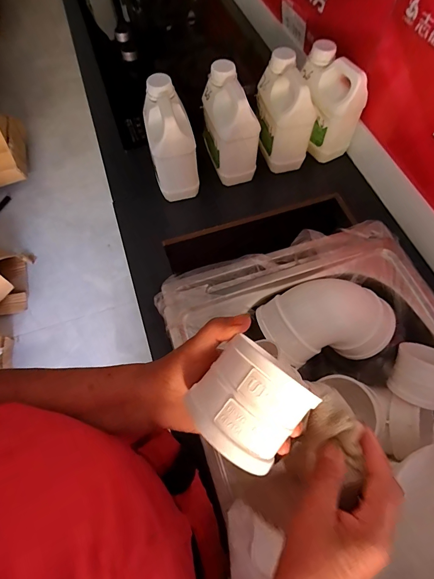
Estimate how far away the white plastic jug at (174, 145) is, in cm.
60.6
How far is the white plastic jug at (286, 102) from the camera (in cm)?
62.2
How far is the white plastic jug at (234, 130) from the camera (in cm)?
61.2
